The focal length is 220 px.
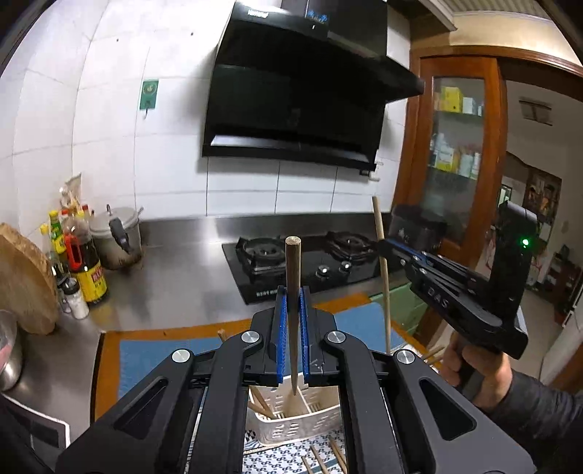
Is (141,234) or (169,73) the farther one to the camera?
(141,234)

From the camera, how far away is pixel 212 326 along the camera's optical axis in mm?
500

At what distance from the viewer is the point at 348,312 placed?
561 mm

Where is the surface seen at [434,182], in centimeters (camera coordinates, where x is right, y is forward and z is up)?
(87.2, 116.8, 33.0)

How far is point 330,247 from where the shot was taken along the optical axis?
1050 mm

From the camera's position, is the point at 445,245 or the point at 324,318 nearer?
the point at 324,318

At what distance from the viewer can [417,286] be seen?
151mm

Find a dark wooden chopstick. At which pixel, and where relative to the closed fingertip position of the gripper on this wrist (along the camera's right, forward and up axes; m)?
[292, 270], offset (0.000, -0.024, 0.018)

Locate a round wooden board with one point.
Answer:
(22, 281)

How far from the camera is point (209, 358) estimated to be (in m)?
0.072

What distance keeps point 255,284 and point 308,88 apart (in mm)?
810

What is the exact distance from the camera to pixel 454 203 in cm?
105.9

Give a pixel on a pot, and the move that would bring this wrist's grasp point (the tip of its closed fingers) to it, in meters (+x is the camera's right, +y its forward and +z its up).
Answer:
(117, 233), offset (-0.543, 0.403, 0.041)

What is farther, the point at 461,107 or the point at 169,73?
the point at 461,107

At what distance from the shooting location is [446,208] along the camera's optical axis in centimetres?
111.6

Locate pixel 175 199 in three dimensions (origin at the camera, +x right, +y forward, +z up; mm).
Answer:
(-500, 848, 151)

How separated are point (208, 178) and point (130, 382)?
0.799 meters

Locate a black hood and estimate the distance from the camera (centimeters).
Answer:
(302, 102), 83.3 centimeters

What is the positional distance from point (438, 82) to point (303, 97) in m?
0.959

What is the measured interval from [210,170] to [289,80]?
0.500 m

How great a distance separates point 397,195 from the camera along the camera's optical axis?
137.6 cm

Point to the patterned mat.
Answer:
[292, 456]

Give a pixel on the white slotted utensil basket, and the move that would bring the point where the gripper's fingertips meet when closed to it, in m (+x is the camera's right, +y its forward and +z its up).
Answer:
[292, 423], offset (-0.002, 0.075, -0.197)
